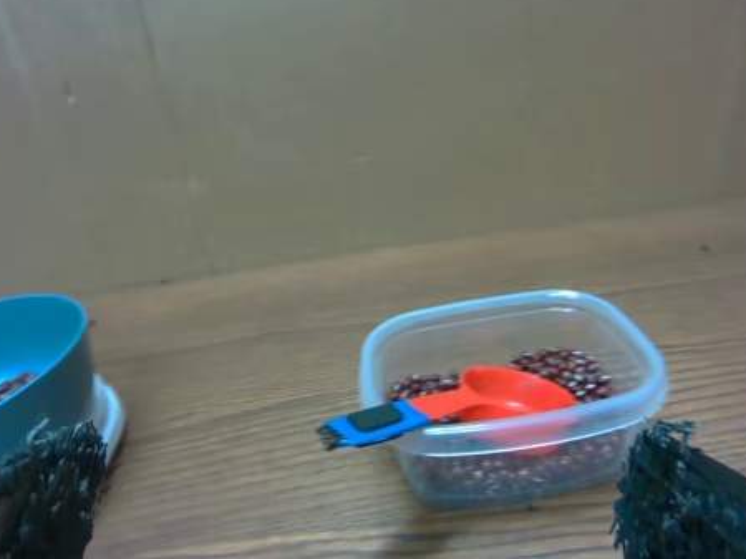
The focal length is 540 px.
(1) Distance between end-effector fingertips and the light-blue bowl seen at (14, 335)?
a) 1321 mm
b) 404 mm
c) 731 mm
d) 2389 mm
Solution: b
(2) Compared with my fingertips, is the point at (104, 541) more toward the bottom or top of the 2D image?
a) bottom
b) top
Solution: a
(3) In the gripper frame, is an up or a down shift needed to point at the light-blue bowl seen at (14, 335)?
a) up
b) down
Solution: b
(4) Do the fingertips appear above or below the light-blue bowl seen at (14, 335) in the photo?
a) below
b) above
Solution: a
